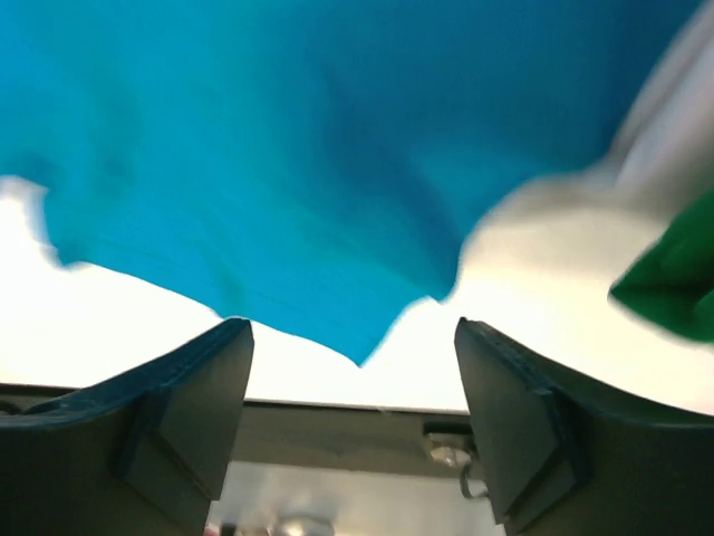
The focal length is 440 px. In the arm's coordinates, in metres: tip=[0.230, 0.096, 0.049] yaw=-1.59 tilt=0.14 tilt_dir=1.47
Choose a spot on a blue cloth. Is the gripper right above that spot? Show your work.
Blue cloth: pixel (288, 162)
Going straight down, the gripper lands at: (361, 237)
Error right in the image ≈ -0.027 m
Error up in the image ≈ 0.032 m
Image right, in the arm's axes = (cos(yaw), sin(yaw)) = (cos(-1.59), sin(-1.59)) = (-0.019, -1.000)
Image up, in the arm's axes = (-sin(yaw), cos(yaw)) = (1.000, -0.019)
Move = error right × image right + error up × image up = -0.027 × (-0.019, -1.000) + 0.032 × (1.000, -0.019) = (0.033, 0.026) m
New position = tip + move = (0.230, 0.096) + (0.033, 0.026) = (0.263, 0.122) m
Length of the move = √(0.033² + 0.026²) = 0.042 m
Lined up (within 0.02 m)? 0.042 ≥ 0.02, so no
